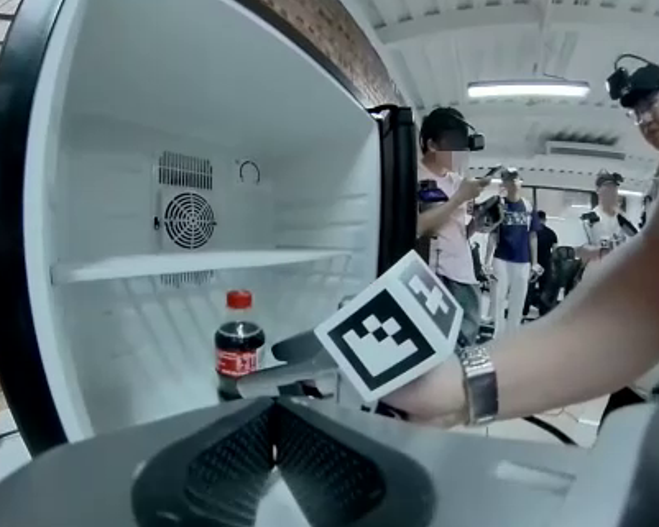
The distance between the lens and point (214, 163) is 0.35 meters.
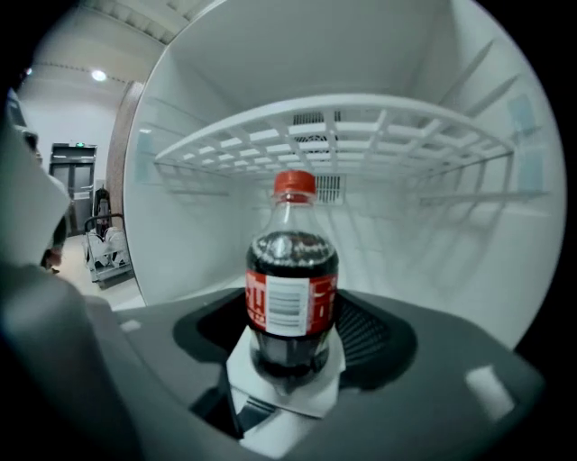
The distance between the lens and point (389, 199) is 0.19 meters.
